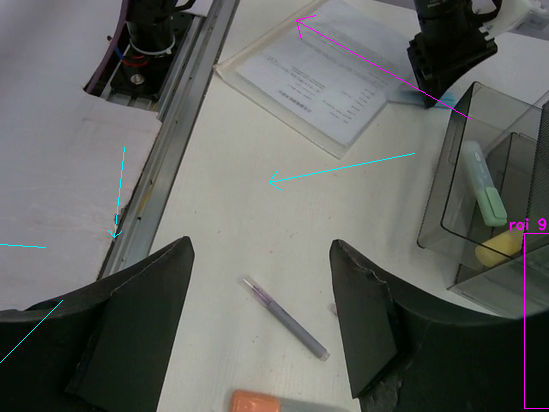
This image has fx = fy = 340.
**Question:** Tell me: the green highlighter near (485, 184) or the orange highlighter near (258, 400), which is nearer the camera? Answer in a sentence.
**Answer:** The orange highlighter sits closer.

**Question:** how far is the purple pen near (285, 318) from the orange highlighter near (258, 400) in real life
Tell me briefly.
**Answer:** ~0.08 m

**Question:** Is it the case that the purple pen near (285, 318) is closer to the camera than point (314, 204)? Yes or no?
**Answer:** yes

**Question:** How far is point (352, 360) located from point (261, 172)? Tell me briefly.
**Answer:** Approximately 0.35 m.

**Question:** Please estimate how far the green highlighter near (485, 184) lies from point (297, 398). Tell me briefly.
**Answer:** Roughly 0.32 m in a straight line.

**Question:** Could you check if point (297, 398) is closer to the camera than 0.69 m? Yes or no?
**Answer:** yes

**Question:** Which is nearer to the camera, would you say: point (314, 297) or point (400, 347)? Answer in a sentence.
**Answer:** Pretty sure it's point (400, 347).

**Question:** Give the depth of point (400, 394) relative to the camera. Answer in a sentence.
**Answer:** I'd estimate 0.08 m.

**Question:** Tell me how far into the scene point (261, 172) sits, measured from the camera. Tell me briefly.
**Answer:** Around 0.45 m.

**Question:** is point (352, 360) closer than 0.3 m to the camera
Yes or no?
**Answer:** yes

